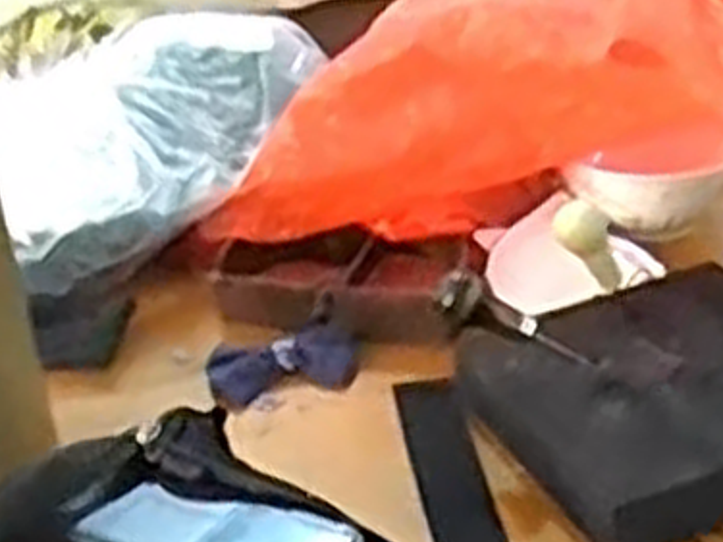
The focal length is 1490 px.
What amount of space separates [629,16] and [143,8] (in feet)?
1.11

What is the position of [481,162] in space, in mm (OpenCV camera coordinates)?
(64, -57, 795)

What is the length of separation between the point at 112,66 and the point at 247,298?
0.19 m

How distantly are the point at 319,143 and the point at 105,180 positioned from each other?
12.0 centimetres

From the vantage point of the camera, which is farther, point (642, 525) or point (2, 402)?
point (2, 402)

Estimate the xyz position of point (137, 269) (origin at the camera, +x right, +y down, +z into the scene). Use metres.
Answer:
(-0.120, 0.000, 0.820)

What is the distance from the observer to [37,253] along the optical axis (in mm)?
774

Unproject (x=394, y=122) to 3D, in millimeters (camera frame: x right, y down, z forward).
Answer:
(17, -77, 784)

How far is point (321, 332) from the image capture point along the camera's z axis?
76.2cm

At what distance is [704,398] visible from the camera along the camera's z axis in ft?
2.11

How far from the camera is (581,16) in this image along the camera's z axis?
0.74 metres

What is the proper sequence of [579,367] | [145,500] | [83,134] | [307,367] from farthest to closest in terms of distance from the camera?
[83,134] > [307,367] > [579,367] > [145,500]

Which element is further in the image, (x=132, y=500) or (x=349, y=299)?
(x=349, y=299)

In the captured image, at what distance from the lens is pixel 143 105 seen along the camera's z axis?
0.86 m

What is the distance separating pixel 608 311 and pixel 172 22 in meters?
0.35

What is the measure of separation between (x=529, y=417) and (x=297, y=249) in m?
0.23

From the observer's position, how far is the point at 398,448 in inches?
27.05

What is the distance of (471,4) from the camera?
0.75 metres

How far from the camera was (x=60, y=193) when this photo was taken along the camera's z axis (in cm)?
82.1

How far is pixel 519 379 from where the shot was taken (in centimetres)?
67.1

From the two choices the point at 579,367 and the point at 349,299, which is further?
the point at 349,299

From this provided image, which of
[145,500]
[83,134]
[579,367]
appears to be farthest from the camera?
[83,134]

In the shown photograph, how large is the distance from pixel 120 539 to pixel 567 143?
34.3 centimetres
